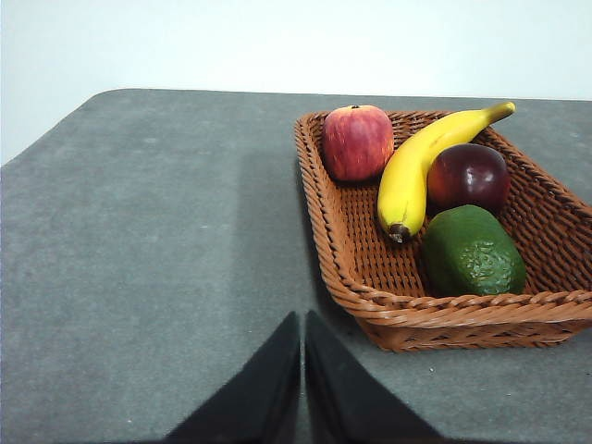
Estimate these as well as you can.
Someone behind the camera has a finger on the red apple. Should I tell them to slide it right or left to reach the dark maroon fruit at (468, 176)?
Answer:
Right.
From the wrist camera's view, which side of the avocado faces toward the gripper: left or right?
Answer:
Left.
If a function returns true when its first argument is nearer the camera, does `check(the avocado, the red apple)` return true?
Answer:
Yes.
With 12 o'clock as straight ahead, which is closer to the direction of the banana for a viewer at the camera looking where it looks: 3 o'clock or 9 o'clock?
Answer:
3 o'clock.
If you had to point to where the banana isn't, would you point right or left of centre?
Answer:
Left.
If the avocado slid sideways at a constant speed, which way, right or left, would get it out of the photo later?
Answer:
Left.
